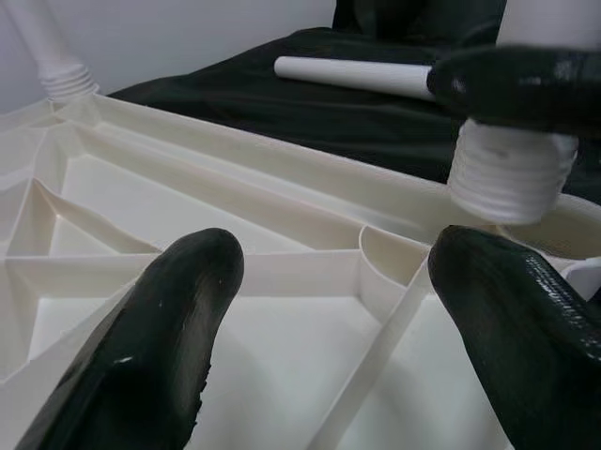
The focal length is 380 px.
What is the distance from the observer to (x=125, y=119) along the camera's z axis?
374 mm

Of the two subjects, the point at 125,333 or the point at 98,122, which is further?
the point at 98,122

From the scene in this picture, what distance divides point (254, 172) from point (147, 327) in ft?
0.738

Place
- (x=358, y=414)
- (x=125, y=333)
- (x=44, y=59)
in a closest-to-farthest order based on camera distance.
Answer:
(x=125, y=333) < (x=358, y=414) < (x=44, y=59)

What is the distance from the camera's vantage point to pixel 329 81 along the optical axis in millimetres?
469

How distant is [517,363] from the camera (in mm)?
66

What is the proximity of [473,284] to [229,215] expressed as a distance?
0.642 feet

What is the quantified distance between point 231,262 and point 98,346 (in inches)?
1.54

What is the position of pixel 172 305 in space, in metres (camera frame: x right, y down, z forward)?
(-0.023, 0.014, 0.065)

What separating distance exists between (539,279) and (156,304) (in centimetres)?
6.6

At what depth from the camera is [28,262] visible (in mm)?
180

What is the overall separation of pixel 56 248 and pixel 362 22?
0.613 m

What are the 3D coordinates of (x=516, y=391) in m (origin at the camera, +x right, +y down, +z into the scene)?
(0.036, 0.029, 0.066)

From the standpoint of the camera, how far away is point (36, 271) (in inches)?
7.13

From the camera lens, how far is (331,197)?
245mm

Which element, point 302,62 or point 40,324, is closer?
point 40,324

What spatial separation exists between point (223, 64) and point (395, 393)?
0.545m

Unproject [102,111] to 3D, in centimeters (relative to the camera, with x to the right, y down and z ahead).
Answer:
(-21.7, -12.1, 40.2)

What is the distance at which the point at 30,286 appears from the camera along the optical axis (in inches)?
7.22

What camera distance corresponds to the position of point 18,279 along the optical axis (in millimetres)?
181

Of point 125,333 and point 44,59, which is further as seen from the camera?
point 44,59

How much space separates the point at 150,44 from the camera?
48.3 cm

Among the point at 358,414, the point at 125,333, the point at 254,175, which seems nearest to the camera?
the point at 125,333
